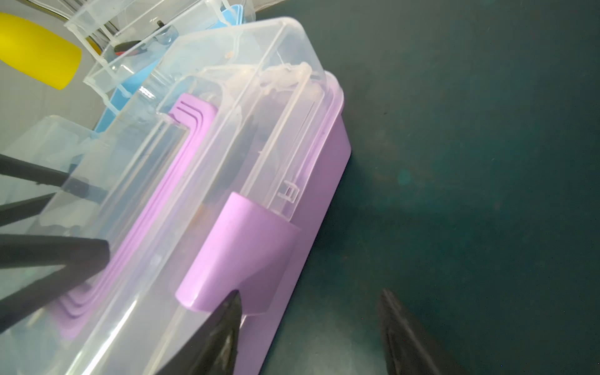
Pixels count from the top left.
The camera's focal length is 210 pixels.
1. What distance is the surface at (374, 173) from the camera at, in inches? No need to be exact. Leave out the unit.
8
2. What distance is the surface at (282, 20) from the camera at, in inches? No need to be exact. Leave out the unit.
5
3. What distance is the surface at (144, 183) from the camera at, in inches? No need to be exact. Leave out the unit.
5
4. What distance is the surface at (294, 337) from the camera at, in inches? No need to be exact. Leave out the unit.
7
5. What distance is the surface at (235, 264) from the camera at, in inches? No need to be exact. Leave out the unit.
4
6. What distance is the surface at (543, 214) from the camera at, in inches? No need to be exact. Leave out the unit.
6
